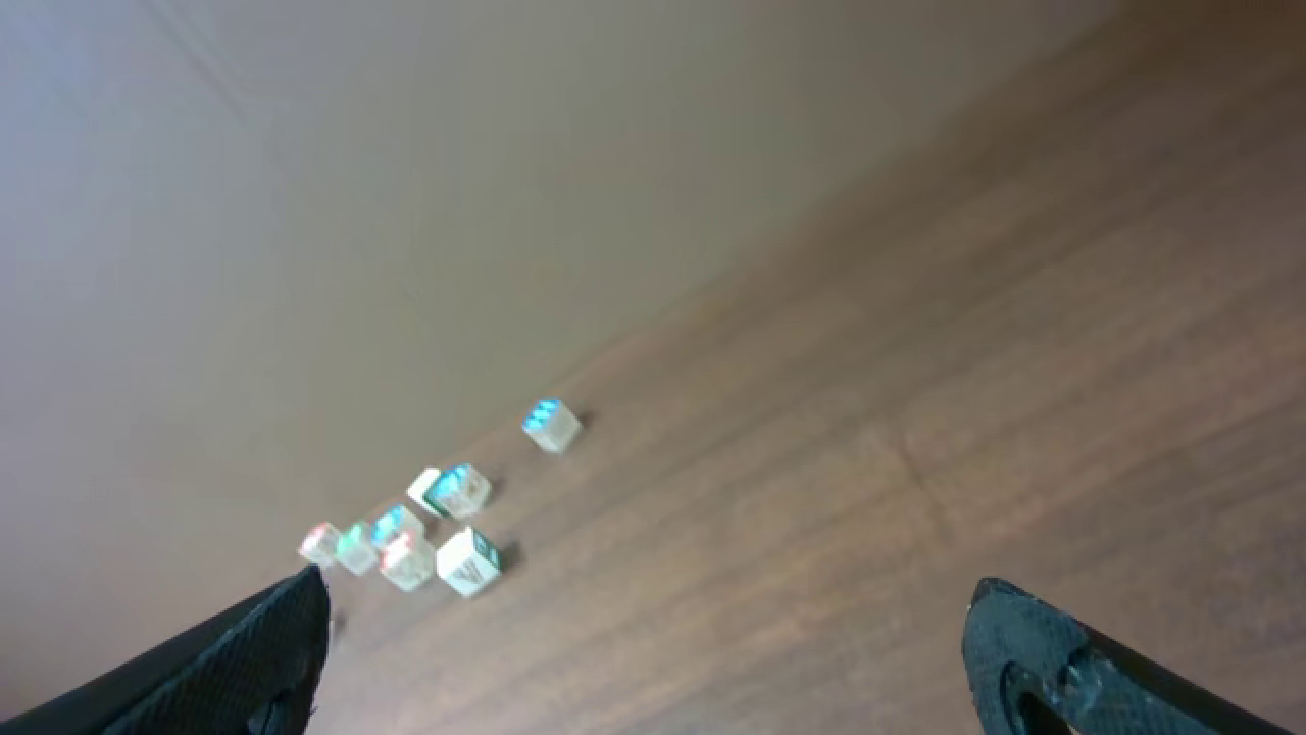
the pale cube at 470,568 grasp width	4 cm
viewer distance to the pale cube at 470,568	45 cm
